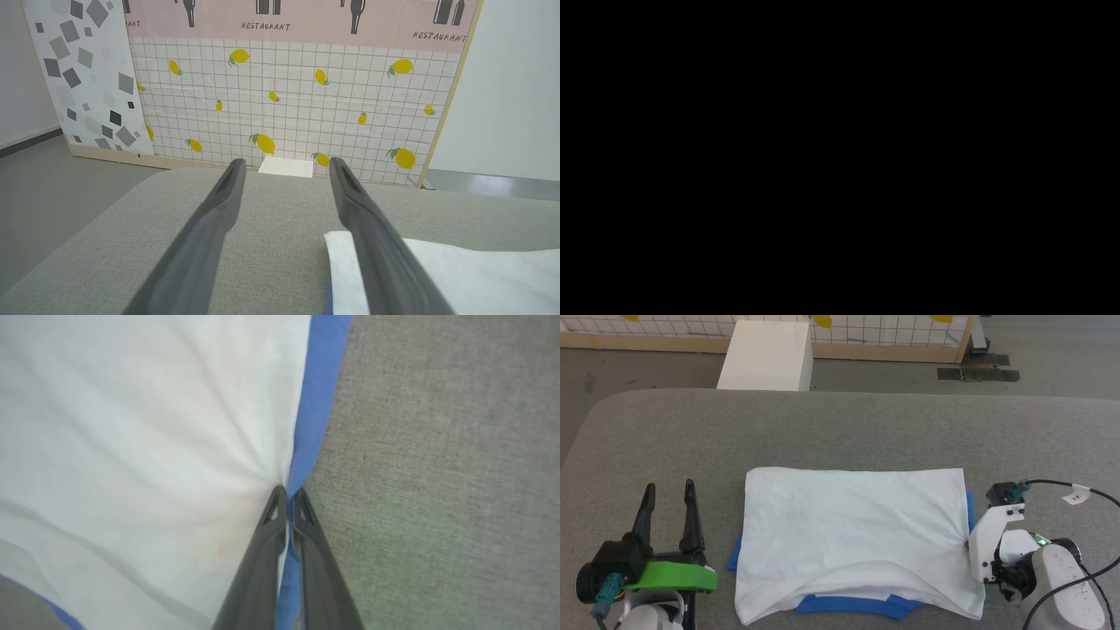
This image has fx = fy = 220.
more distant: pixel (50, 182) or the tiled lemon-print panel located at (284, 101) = pixel (50, 182)
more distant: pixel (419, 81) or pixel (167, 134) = pixel (167, 134)
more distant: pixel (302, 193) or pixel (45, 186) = pixel (45, 186)
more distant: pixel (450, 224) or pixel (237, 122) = pixel (237, 122)
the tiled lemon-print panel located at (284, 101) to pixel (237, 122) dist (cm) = 23.5
